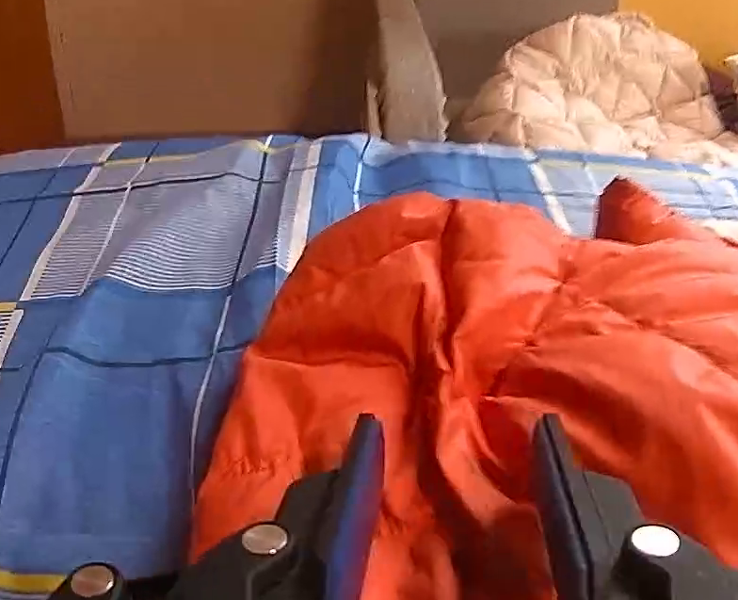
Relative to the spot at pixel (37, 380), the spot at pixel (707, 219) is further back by 5.0 inches.
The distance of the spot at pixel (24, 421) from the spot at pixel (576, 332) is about 9.2 inches.
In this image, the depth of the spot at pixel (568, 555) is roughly 3.0 inches.
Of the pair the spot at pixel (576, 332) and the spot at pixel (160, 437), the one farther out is the spot at pixel (160, 437).
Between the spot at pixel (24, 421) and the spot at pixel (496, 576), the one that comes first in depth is the spot at pixel (496, 576).
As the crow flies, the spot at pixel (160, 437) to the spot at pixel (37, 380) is 3.0 inches.
